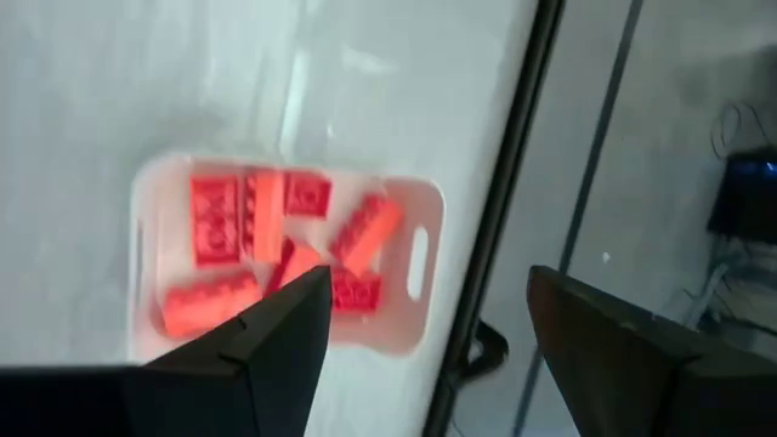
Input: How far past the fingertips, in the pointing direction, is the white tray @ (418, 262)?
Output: Roughly 20.4 cm.
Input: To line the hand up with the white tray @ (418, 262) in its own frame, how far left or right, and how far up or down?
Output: Right 1.6 cm and down 9.5 cm.
